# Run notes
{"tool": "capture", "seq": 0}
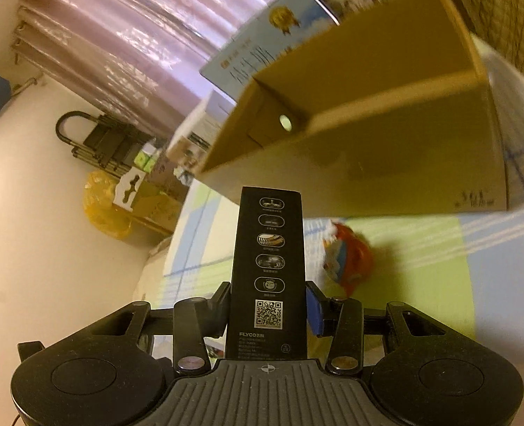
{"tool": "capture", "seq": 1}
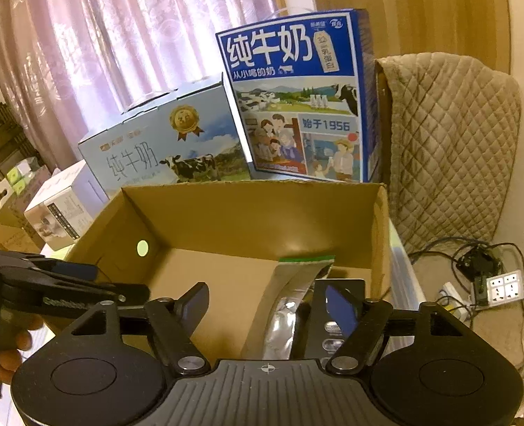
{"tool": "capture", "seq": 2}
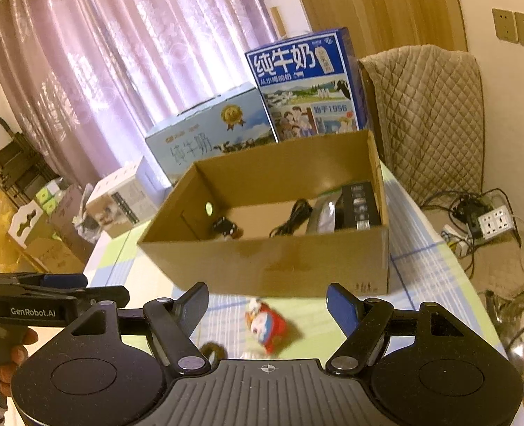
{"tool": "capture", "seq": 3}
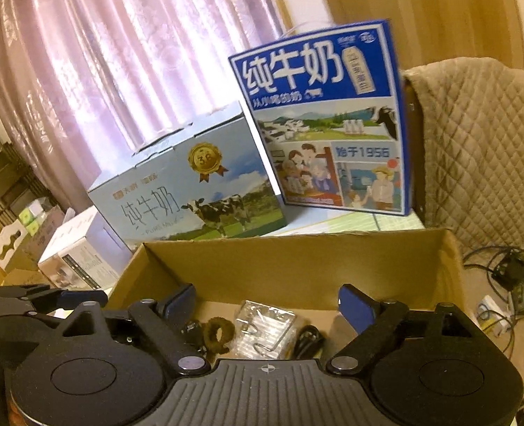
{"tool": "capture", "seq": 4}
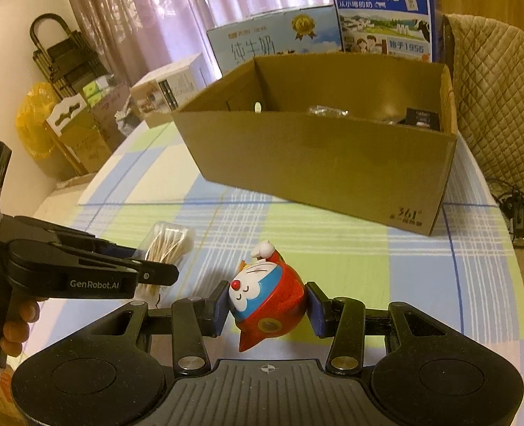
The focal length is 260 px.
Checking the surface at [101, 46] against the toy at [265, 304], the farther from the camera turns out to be the surface at [101, 46].
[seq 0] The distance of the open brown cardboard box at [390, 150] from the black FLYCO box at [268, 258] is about 10.2 cm.
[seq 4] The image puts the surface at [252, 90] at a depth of 44.3 cm.
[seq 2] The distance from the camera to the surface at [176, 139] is 54.5 cm.
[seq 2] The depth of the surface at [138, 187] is 59.8 cm.
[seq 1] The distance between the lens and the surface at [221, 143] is 40.8 cm.
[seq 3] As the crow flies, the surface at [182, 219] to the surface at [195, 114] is 99.8 cm.
